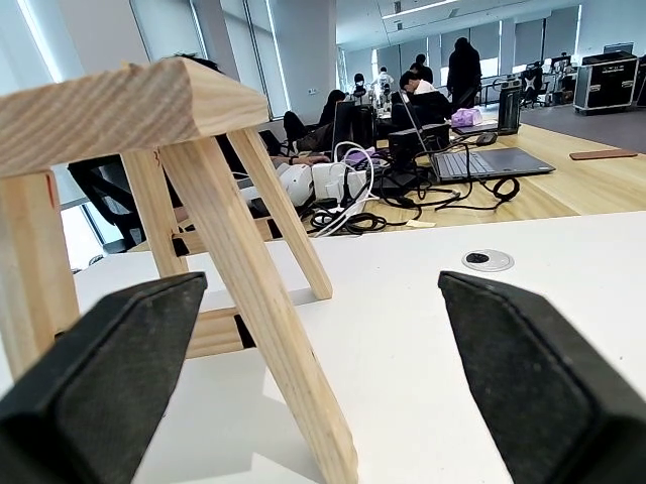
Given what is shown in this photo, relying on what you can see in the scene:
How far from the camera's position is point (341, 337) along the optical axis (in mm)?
309

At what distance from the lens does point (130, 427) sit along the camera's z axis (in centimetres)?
6.4

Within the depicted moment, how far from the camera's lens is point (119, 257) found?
65.5 cm

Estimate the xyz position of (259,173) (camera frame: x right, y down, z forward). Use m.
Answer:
(-0.059, -0.082, 0.289)

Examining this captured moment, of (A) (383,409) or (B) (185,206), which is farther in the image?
(A) (383,409)

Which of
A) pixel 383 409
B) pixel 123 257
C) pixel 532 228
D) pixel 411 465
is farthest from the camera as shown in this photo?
pixel 123 257

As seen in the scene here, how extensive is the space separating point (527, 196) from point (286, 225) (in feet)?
1.729

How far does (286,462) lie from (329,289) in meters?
0.198

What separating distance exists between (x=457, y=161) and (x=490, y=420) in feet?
3.142

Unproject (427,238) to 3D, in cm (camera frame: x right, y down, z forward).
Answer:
(16.5, -3.5, 48.3)

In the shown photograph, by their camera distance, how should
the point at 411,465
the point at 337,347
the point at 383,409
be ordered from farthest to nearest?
the point at 337,347, the point at 383,409, the point at 411,465

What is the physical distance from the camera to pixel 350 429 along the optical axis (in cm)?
22.0

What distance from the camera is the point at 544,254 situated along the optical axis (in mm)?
382

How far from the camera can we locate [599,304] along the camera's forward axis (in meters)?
0.289

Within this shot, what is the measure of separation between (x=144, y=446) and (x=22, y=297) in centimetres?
12.8

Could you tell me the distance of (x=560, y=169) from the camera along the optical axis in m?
0.711

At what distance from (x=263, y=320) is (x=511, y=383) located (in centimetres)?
11.5

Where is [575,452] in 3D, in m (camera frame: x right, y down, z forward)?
(0.040, 0.031, 0.048)

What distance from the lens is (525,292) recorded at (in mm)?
70

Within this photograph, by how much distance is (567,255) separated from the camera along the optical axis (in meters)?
0.370

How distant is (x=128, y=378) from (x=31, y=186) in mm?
139

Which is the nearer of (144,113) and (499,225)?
(144,113)

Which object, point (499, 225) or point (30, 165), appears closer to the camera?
point (30, 165)
